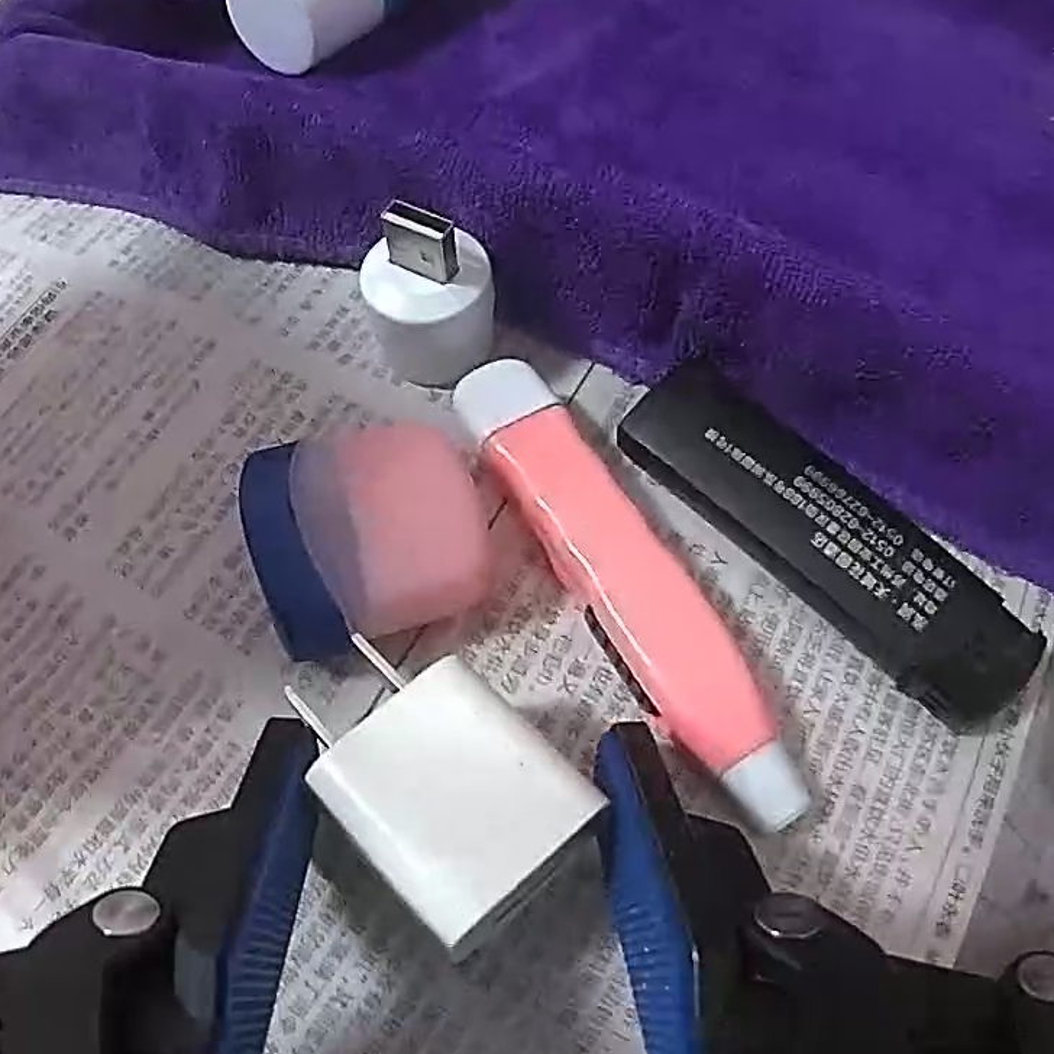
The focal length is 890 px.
the pink tube real width = 15 mm
depth of the pink tube = 132 mm
line length the white charger plug @ (450, 792) to the pink tube @ (603, 550) = 46 mm
camera range to the white charger plug @ (450, 792) = 102 mm
